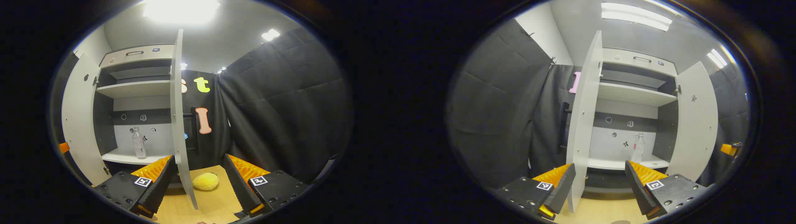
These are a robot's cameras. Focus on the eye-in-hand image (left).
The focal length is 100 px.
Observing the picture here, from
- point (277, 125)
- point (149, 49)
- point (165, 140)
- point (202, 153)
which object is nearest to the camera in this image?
point (149, 49)

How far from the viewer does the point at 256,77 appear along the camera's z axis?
0.763 metres

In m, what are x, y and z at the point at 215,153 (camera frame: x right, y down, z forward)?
(0.178, 0.490, 1.007)

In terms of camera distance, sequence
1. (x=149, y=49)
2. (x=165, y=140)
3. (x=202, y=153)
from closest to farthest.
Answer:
1. (x=149, y=49)
2. (x=165, y=140)
3. (x=202, y=153)

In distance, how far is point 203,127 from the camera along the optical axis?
0.999 m

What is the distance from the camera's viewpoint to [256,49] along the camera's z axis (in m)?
0.704

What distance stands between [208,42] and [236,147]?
2.301 metres

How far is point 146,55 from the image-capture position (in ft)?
1.269

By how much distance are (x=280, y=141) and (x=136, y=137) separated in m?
1.034

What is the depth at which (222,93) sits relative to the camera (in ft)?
4.070

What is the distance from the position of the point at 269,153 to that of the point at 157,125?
960mm

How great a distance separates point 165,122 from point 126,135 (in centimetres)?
37.6

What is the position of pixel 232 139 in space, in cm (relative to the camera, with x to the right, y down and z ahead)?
(38.3, 32.5, 105.2)

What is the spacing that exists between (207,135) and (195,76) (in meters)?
0.864

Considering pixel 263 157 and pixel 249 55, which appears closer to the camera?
pixel 263 157

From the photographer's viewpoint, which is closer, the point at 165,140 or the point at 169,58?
the point at 169,58

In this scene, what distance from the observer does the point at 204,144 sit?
975 millimetres

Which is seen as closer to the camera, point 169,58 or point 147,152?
point 169,58

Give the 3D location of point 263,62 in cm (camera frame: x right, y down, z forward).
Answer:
(60.4, -54.7, 66.5)

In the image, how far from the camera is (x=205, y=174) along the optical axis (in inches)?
24.80

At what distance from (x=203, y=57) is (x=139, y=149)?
8.300 ft

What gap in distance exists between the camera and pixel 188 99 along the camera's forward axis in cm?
104.1

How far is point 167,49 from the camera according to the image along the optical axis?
43.6 centimetres
